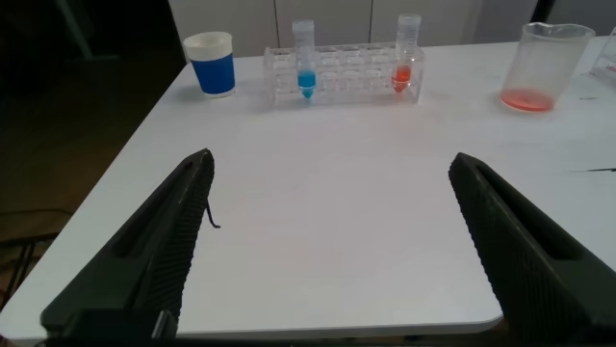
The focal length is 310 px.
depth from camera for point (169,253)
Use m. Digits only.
0.08
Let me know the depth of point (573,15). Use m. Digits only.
1.43
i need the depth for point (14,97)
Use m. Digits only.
2.40
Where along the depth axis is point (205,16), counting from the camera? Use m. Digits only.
1.21
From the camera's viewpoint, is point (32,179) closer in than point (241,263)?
No
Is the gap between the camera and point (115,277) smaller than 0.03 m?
No
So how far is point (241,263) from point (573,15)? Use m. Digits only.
1.92
